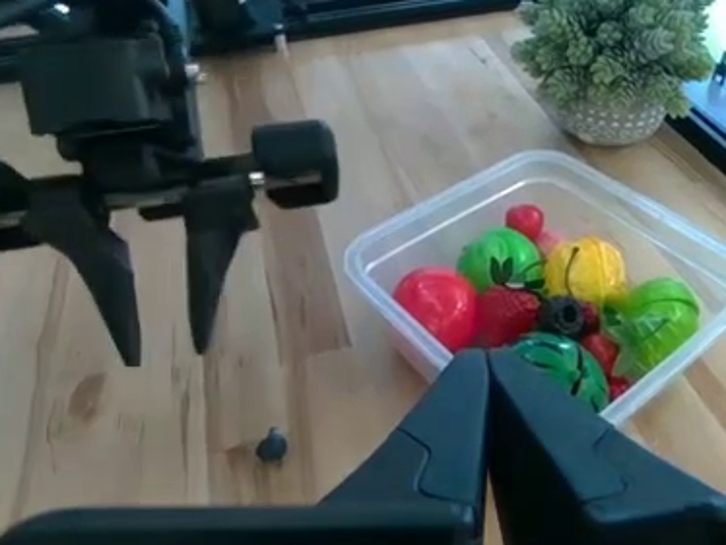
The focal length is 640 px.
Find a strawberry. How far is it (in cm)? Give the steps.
Location: (507, 307)
Endpoints: (478, 316), (536, 316)
Size in pixels = 536 - 478 = 58 px
Physical size ≈ 3.2 cm
Depth = focal length · physical size / size in pixels = 640 · 3.2 / 58 = 35.3 cm
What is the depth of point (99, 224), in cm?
28.7
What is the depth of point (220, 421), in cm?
34.7
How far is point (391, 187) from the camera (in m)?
0.50
